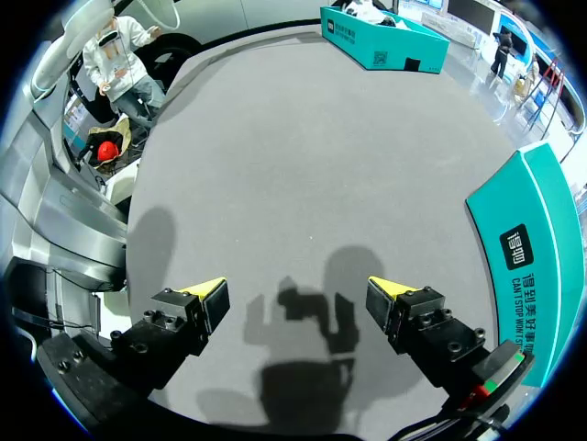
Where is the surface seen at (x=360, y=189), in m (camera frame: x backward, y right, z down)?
(-0.260, 0.092, -0.032)

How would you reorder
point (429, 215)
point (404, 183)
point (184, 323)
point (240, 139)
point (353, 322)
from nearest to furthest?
point (184, 323)
point (353, 322)
point (429, 215)
point (404, 183)
point (240, 139)

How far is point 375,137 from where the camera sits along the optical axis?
11.56 inches

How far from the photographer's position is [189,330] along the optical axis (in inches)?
2.51

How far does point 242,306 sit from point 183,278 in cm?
10.2

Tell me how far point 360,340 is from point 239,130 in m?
0.388

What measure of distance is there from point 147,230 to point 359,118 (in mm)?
442

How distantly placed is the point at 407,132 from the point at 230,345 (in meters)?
0.441

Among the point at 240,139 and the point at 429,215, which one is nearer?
the point at 429,215

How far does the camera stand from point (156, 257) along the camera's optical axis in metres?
0.257

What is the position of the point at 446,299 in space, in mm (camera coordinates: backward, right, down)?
(-183, 203, 118)

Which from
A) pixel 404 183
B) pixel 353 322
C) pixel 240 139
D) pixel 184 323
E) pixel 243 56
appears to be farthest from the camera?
pixel 243 56

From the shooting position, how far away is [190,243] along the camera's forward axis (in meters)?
0.260

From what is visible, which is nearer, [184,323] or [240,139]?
[184,323]

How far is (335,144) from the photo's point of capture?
29.6 centimetres

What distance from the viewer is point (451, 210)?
9.00 inches

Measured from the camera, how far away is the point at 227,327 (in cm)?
20.9

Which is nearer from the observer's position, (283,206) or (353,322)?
(353,322)

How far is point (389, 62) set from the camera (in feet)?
1.172

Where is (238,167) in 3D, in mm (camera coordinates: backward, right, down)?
(-301, -93, -73)

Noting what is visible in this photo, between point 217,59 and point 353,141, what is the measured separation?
67.6 centimetres

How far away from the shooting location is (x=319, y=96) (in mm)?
351

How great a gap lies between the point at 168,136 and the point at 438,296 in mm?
535
